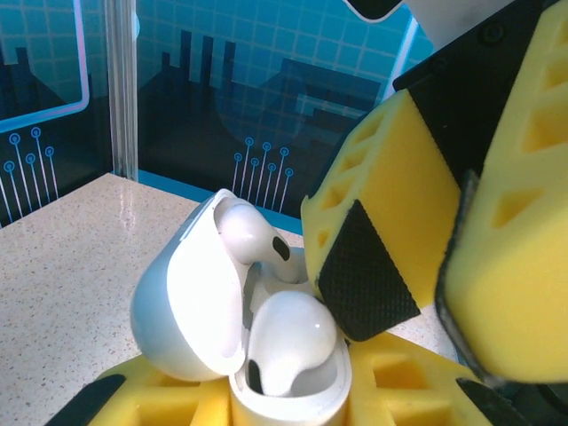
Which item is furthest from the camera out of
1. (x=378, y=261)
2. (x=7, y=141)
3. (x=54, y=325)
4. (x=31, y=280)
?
(x=7, y=141)

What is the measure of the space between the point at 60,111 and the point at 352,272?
671 millimetres

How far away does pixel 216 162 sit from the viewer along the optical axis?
72.8 centimetres

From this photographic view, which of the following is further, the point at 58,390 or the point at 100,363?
the point at 100,363

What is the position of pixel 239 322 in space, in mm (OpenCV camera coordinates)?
(-9, 21, 67)

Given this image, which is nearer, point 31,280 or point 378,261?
point 378,261

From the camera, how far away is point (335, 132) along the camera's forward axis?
0.634m

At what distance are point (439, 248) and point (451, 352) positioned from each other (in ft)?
1.626

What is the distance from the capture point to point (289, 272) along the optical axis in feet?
0.272

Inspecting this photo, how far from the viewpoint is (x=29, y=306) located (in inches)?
16.66

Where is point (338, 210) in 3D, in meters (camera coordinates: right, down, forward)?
(0.012, 0.000, 0.075)

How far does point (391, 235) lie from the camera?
0.075 m

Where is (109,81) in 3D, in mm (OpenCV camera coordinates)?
(-337, -254, 662)

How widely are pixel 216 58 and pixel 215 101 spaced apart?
0.079 metres

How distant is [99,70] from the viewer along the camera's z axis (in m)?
0.635

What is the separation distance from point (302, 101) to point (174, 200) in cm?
31.5

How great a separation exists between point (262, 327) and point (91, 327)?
43.9 centimetres

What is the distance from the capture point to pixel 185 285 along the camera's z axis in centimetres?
6.1

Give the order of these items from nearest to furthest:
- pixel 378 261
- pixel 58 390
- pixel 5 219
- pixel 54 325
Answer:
pixel 378 261 < pixel 58 390 < pixel 54 325 < pixel 5 219

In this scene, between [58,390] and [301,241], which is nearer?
[58,390]

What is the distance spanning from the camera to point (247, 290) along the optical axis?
0.076 metres

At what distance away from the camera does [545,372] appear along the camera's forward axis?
0.037 metres
